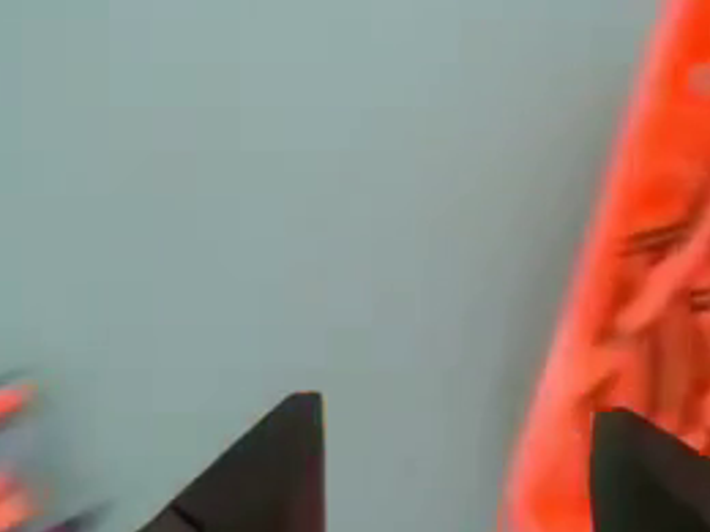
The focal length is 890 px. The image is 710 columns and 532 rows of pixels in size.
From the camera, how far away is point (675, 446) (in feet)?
0.303

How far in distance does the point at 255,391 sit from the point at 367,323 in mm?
38

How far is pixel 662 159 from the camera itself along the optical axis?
0.848ft

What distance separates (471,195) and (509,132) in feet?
0.078

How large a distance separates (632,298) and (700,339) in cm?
2.3

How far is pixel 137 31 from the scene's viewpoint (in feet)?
0.922

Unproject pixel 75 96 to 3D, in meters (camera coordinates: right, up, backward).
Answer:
(-0.086, 0.052, -0.276)

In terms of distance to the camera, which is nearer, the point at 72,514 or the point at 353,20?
the point at 72,514

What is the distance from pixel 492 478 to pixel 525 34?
0.138 metres

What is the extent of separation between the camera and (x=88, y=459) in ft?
0.814

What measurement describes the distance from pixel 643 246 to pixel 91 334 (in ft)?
0.528

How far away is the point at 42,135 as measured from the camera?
0.273 metres

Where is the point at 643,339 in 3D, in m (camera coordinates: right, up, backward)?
(0.081, -0.021, -0.244)

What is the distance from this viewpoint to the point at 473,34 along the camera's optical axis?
280mm

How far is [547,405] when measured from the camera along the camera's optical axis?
19.8 cm

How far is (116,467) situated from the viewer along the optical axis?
247 millimetres

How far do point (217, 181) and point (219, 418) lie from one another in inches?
2.80

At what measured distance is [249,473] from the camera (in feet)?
0.267

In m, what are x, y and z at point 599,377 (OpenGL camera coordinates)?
(0.067, -0.031, -0.237)
